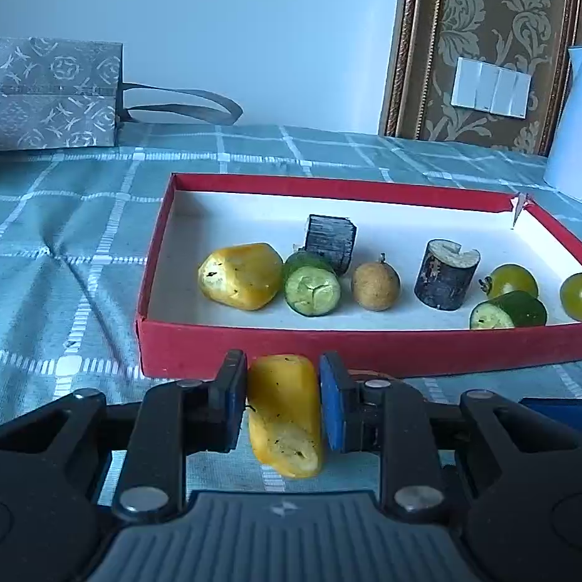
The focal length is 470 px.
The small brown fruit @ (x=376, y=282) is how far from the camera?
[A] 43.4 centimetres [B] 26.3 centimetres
[B] 26.3 centimetres
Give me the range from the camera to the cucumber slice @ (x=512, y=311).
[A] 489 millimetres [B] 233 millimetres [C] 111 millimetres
[B] 233 millimetres
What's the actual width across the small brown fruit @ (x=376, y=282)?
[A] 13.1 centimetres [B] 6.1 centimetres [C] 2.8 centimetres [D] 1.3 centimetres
[C] 2.8 centimetres
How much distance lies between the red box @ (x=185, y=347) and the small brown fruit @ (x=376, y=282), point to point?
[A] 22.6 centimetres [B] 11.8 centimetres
[B] 11.8 centimetres
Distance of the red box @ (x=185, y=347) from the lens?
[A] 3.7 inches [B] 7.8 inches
[B] 7.8 inches
